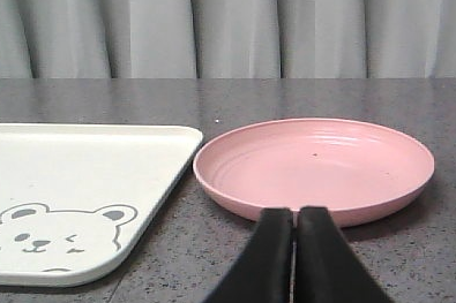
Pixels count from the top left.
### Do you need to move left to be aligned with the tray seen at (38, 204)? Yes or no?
yes

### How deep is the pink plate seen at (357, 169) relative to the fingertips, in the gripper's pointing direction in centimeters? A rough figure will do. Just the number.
35

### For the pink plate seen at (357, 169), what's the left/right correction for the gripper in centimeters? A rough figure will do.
right 6

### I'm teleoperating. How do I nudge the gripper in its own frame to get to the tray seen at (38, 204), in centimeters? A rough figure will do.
left 20, down 16, forward 30

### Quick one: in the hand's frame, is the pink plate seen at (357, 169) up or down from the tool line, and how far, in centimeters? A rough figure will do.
down 16

